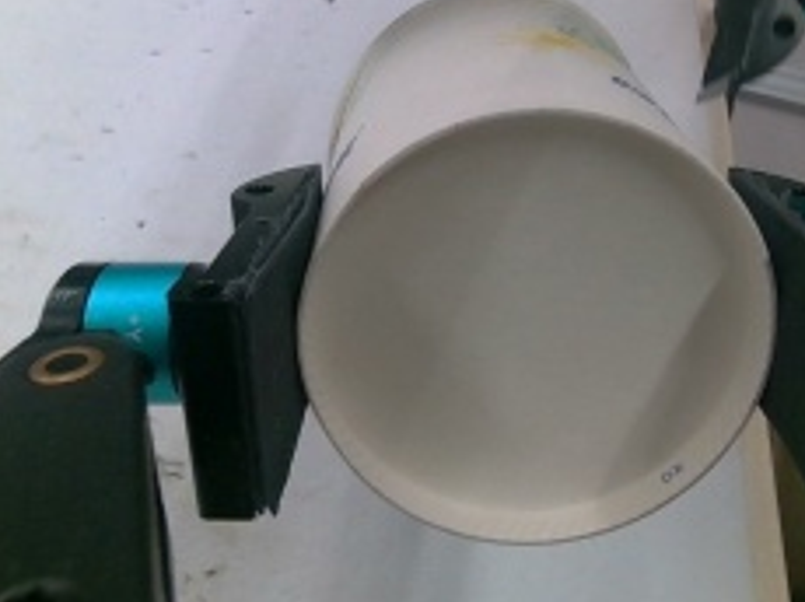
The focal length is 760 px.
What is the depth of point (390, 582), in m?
0.196
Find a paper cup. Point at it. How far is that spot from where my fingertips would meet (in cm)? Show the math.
Where the fingertips would meet: pixel (525, 258), depth: about 11.2 cm
Paper cup: pixel (540, 295), depth: about 8.3 cm
Forward = object depth - fingertip depth = 8.3 - 11.2 = -2.9 cm
Right of the fingertips: about -0.1 cm
Down from the fingertips: about 0.2 cm
Distance = sqrt(forward^2 + right^2 + down^2) = sqrt((-2.9)^2 + (-0.1)^2 + 0.2^2) = 2.9 cm
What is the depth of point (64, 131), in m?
0.273
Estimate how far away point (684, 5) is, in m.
0.360
